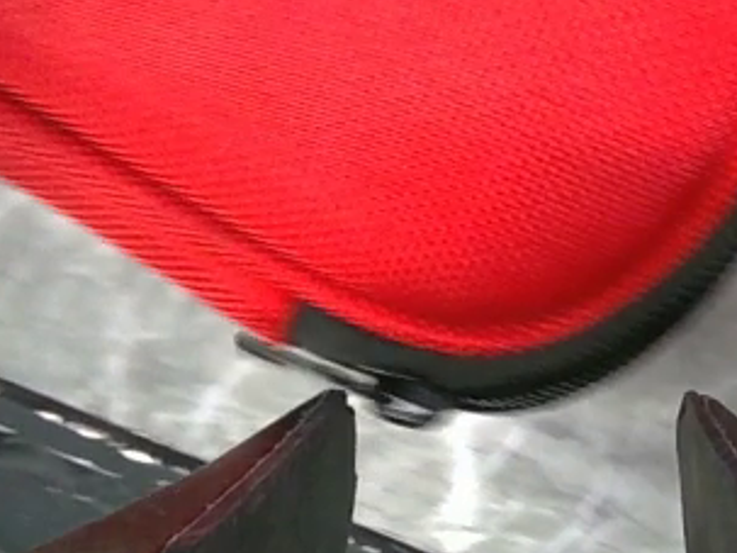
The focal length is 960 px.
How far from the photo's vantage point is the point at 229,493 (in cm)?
10.3

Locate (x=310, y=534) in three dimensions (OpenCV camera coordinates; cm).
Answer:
(-0.7, 3.2, 12.2)

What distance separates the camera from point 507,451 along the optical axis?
22.4 centimetres

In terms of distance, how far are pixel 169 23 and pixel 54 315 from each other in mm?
144

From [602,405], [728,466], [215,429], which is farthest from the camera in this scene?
[215,429]

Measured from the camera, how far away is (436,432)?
228 millimetres

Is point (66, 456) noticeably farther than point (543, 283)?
Yes

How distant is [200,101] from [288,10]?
0.02 m

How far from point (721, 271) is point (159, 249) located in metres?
0.08

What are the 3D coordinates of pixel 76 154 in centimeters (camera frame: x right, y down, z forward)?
(-3.9, -1.6, 13.9)

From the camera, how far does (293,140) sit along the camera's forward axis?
12.4 cm

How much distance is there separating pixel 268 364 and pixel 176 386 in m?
0.03

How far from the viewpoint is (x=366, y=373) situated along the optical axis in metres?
0.13

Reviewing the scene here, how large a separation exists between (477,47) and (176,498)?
0.197ft

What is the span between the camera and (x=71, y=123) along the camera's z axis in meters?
0.14

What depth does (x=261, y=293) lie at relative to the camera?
0.13 metres

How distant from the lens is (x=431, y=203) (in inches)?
4.69

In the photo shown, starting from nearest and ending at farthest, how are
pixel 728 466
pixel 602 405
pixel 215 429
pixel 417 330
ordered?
pixel 728 466 < pixel 417 330 < pixel 602 405 < pixel 215 429

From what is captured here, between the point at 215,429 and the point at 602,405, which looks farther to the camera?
the point at 215,429

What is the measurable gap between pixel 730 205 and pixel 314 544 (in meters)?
0.07

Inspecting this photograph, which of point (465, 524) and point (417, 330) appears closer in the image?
point (417, 330)

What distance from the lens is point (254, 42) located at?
0.400ft

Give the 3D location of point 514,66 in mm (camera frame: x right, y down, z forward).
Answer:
(17, -24, 111)
